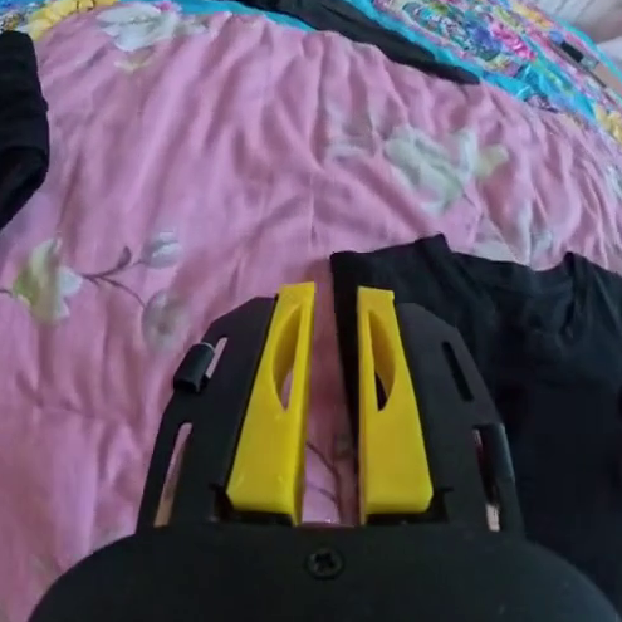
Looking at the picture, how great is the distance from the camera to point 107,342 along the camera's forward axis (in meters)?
0.253

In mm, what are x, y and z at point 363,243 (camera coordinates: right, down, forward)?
(51, -66, 340)

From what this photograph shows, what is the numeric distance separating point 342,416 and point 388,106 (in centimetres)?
41.8

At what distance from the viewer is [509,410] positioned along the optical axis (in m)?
0.314

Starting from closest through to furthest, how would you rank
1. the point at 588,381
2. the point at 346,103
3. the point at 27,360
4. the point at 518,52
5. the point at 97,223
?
1. the point at 27,360
2. the point at 97,223
3. the point at 588,381
4. the point at 346,103
5. the point at 518,52

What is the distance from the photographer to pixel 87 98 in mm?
330

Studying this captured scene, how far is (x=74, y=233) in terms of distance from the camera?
274 mm

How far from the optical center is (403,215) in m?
0.367

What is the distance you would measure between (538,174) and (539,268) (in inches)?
7.84

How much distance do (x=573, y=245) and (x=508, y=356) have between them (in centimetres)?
27.3

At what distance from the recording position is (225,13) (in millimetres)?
460

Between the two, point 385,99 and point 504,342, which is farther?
point 385,99

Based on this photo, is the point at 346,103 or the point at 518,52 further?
the point at 518,52

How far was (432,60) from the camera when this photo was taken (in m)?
0.535

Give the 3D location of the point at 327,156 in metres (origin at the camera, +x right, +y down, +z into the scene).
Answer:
(0.016, -0.172, 0.371)

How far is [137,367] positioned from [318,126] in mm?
329

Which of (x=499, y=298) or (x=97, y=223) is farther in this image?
(x=499, y=298)

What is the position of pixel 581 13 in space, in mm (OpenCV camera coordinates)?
(1742, -1932, 1336)

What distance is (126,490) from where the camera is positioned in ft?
0.718

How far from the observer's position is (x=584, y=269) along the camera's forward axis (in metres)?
0.423

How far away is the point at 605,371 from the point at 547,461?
17.3cm

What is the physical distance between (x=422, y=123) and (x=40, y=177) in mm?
470

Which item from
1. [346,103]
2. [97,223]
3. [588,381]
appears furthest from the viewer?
[346,103]
